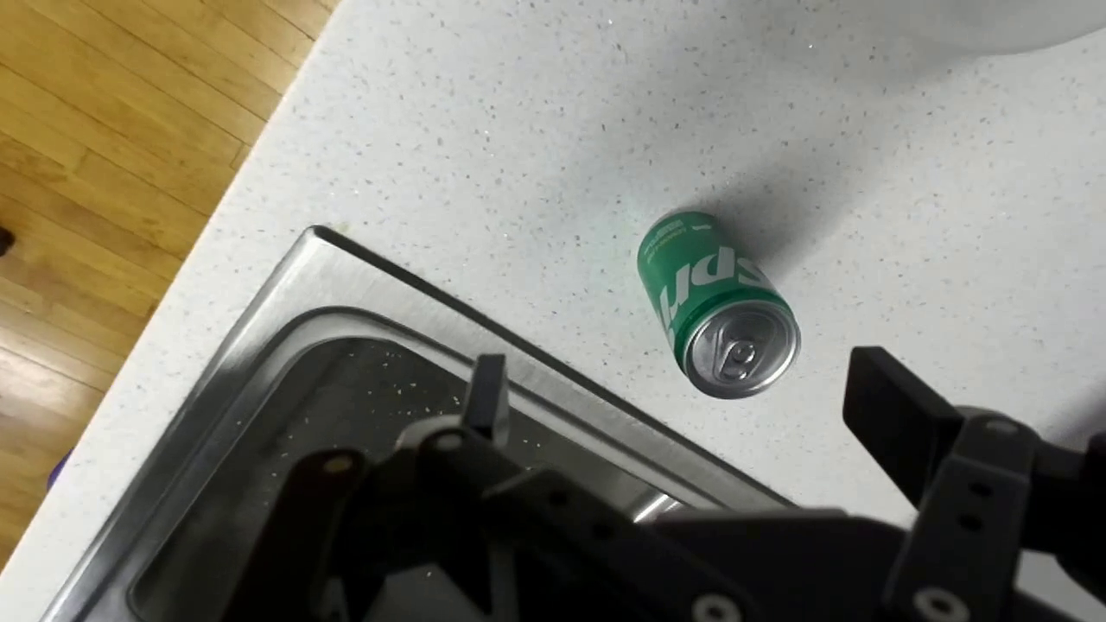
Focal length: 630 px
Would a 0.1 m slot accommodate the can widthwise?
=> Yes
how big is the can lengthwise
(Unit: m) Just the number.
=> 0.107
